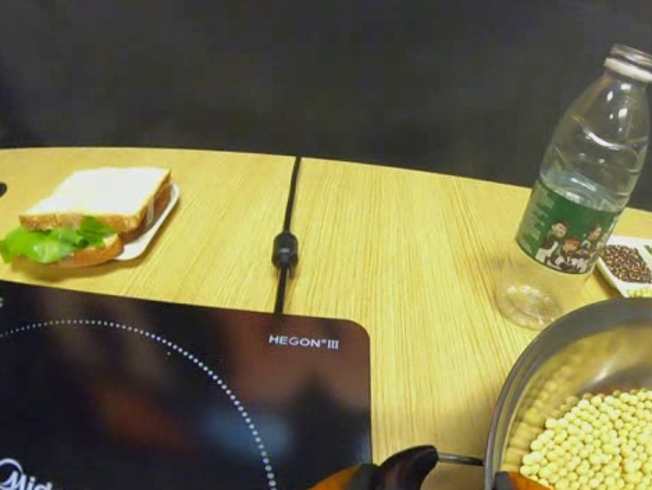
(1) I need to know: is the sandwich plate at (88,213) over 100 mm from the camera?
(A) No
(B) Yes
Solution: B
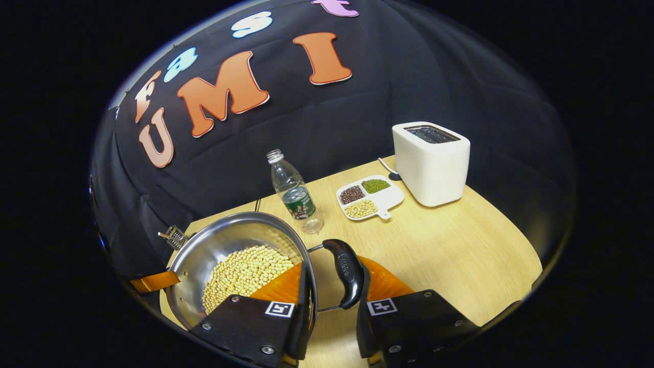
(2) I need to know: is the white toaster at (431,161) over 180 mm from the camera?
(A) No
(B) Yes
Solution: B
